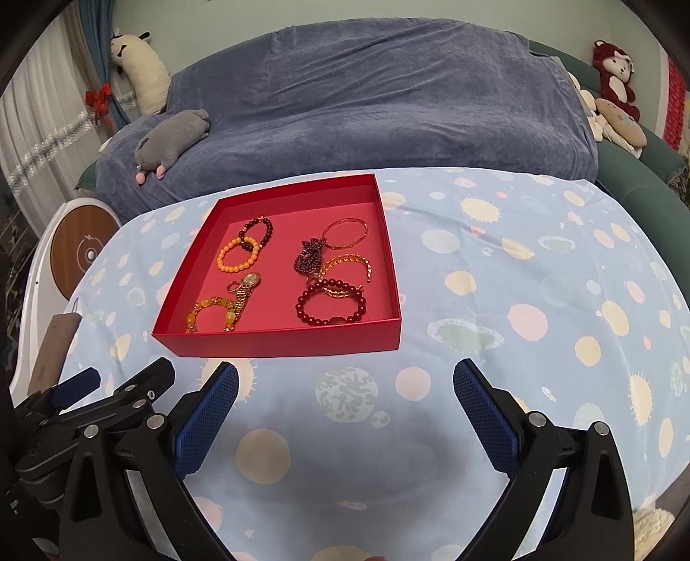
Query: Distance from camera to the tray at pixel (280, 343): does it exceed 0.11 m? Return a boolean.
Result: True
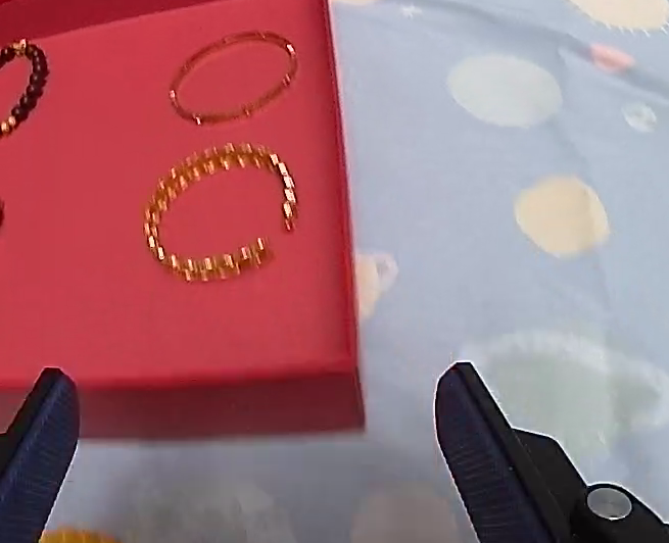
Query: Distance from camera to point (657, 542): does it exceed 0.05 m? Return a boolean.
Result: True
